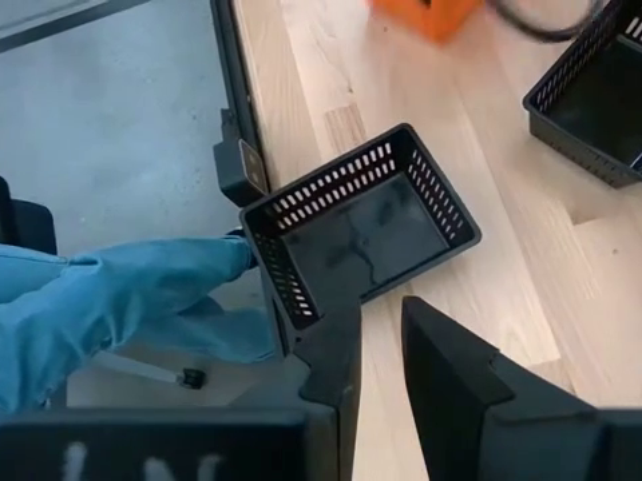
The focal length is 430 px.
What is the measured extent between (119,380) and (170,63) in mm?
1051

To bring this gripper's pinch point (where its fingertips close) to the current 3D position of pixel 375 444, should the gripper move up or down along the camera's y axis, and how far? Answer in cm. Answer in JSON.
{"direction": "down", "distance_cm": 14.1}

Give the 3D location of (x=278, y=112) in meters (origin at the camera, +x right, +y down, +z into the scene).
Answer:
(-0.042, -0.130, 0.447)

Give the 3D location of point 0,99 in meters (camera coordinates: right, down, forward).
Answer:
(-1.194, -0.527, 1.682)

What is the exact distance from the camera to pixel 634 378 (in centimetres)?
30.8

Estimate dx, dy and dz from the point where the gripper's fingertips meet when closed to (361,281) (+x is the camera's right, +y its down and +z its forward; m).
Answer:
(0.019, 0.016, 0.264)

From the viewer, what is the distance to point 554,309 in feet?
1.097

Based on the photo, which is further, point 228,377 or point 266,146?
point 228,377

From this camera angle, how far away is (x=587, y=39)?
35.0 cm

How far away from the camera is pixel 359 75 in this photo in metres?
0.437

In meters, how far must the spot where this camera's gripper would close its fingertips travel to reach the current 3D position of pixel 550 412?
0.056

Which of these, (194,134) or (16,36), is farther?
(16,36)

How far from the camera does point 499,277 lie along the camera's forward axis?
1.152ft

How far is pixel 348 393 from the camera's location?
6.2 cm

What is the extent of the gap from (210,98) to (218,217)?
0.430m

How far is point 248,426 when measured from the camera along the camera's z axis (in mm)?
34

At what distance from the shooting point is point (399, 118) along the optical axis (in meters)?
0.412

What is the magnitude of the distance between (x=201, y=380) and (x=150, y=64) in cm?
109.7

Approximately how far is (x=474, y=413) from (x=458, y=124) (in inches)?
14.81

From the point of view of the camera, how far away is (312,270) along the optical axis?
0.386m

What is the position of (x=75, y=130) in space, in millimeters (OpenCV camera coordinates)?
(-846, -382, 1545)

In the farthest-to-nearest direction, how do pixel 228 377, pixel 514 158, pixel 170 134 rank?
1. pixel 170 134
2. pixel 228 377
3. pixel 514 158

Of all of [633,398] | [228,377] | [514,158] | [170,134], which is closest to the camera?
[633,398]

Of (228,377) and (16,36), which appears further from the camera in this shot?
(16,36)

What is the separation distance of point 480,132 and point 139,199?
1229 mm

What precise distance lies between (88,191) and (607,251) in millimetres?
1494

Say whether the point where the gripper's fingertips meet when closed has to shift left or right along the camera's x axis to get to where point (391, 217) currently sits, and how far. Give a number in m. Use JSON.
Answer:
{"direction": "right", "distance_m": 0.046}
